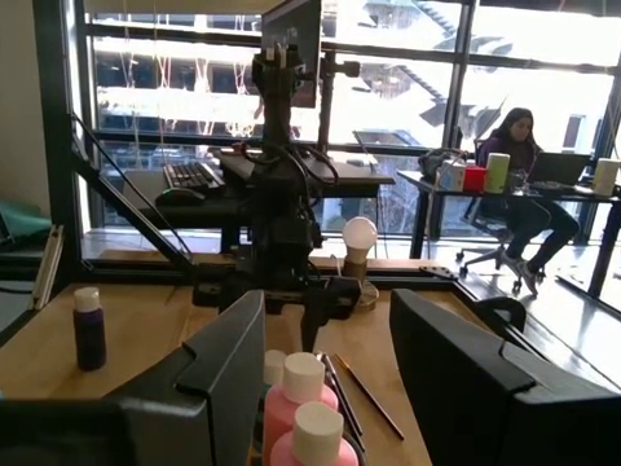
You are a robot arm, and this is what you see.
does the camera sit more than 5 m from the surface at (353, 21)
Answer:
Nope.
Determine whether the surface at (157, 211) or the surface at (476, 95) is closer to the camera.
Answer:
surface at (157, 211)
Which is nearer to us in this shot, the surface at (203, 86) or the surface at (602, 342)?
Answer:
surface at (602, 342)
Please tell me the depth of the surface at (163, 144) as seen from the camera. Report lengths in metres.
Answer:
3.62
